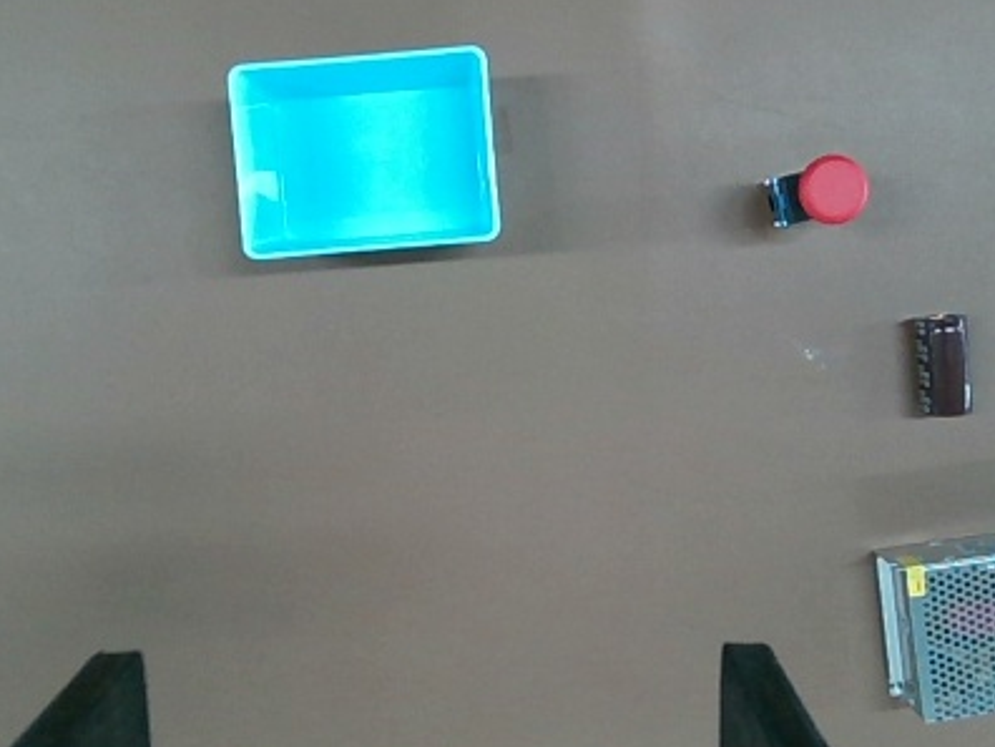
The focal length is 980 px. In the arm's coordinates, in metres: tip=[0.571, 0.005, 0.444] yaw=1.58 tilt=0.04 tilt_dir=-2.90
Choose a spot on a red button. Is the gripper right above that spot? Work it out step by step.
Red button: pixel (835, 189)
Spot straight below the gripper: (491, 363)
Offset right in the image: about 0.191 m
Offset up in the image: about 0.100 m
Image right, in the arm's axes = (cos(yaw), sin(yaw)) = (cos(1.58), sin(1.58)) = (-0.009, 1.000)
Image up, in the arm's axes = (-sin(yaw), cos(yaw)) = (-1.000, -0.009)
Move = offset right * image right + offset up * image up = 0.191 * (-0.009, 1.000) + 0.100 * (-1.000, -0.009) = (-0.102, 0.190) m
New position = tip + move = (0.571, 0.005) + (-0.102, 0.190) = (0.469, 0.195) m
Distance to move = sqrt((-0.102)^2 + 0.190^2) = 0.216 m
Lined up (within 0.02 m)? 0.216 >= 0.02, so no
